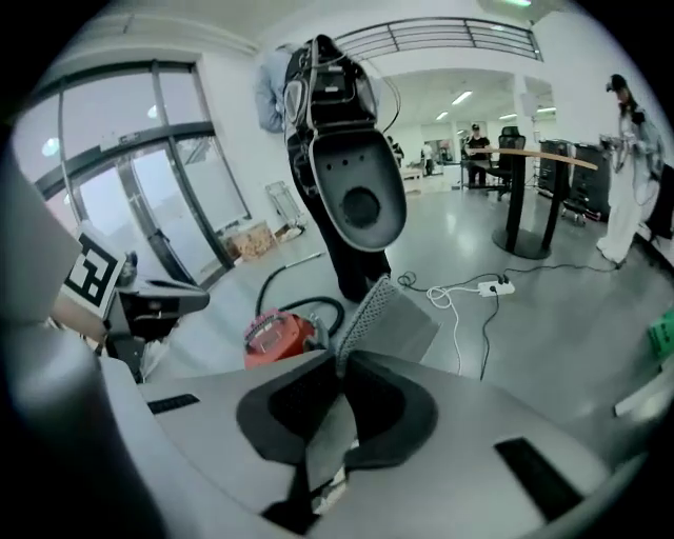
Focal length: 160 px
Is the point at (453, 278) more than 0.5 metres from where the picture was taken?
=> Yes.
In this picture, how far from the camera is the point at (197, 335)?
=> About 1.24 metres.
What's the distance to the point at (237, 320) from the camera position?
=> About 1.27 metres.
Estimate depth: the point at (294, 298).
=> About 1.29 metres.
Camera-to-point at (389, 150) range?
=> About 0.49 metres.
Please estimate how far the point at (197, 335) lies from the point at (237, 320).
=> About 0.57 metres.
